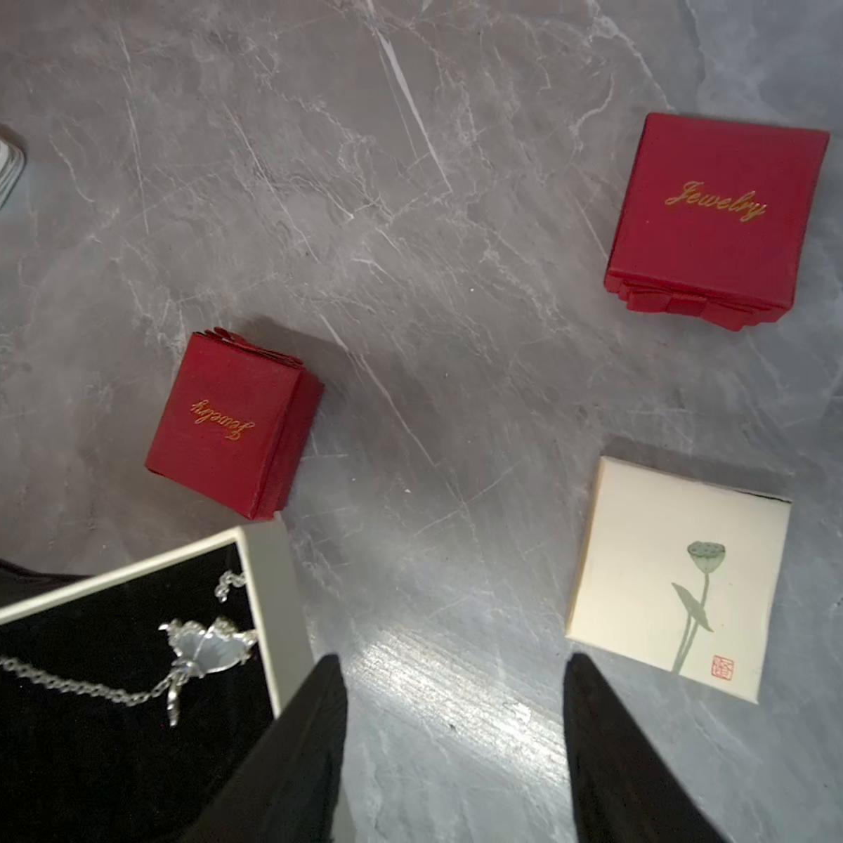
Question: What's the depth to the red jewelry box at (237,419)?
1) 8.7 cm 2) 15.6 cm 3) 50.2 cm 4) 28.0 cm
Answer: 4)

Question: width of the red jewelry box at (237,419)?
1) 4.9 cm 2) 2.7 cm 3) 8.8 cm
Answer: 3)

